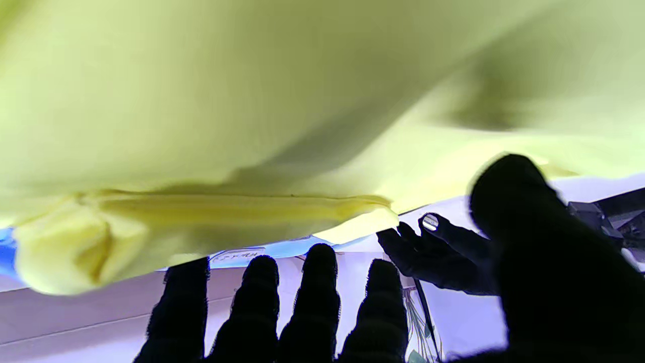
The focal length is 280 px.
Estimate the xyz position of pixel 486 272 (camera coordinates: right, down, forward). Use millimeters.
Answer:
(175, 91, 272)

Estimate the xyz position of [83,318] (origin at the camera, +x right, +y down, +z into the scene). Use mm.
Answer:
(-316, 193, 378)

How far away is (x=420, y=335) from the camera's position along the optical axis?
2.888 ft

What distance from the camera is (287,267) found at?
662 mm

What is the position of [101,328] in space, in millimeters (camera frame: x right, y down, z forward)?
(-296, 209, 385)

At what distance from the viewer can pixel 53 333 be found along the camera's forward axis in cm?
35.2

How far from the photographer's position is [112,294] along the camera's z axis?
1.351ft

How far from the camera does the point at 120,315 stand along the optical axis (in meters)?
0.405

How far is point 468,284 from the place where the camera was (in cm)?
28.4

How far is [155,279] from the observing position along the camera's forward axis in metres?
0.453

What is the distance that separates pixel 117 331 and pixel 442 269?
450 mm

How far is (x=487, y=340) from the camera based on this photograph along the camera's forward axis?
88.4 cm

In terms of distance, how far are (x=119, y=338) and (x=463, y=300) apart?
38.64 inches

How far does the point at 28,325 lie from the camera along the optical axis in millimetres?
342
